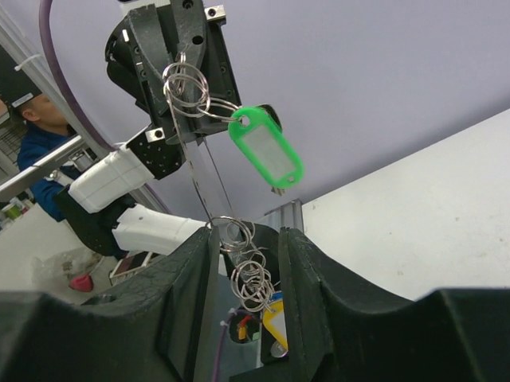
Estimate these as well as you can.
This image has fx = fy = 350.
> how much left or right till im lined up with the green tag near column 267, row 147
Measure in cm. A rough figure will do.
Right 1 centimeter.
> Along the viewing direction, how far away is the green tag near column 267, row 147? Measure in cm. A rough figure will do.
17 centimeters.
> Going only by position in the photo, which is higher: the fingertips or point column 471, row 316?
In the photo, the fingertips appear higher than point column 471, row 316.
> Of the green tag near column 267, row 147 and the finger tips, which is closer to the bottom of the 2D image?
The finger tips are closer to the bottom edge than the green tag near column 267, row 147.
